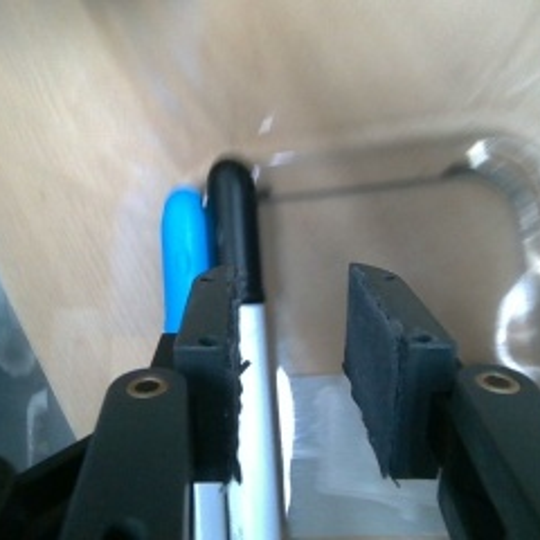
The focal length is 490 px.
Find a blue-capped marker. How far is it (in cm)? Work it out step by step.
Position in the image: (185, 255)
Opposite edges: (164, 261), (211, 259)
Span in the image = sqrt((211 - 164)^2 + (261 - 259)^2) = 47 px
Real span ≈ 1.5 cm
Distance from the camera = focal length * real span / span in the image = 490 * 1.5 / 47 = 15.6 cm
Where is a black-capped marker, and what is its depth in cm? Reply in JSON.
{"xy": [235, 241], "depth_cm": 15.5}
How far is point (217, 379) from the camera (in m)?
0.08
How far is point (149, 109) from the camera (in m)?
0.18
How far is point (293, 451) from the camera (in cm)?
15.8
